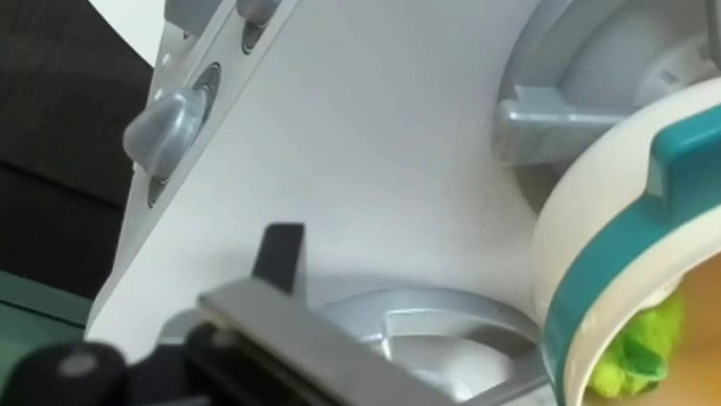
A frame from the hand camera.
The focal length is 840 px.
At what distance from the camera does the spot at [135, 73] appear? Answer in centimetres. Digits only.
158.2
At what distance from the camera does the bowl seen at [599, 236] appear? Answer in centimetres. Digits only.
20.1
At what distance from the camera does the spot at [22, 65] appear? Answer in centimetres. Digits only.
154.5
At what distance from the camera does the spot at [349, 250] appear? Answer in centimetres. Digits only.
28.6
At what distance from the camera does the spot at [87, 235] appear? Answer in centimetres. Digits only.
183.5
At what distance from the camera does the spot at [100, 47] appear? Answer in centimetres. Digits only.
153.4
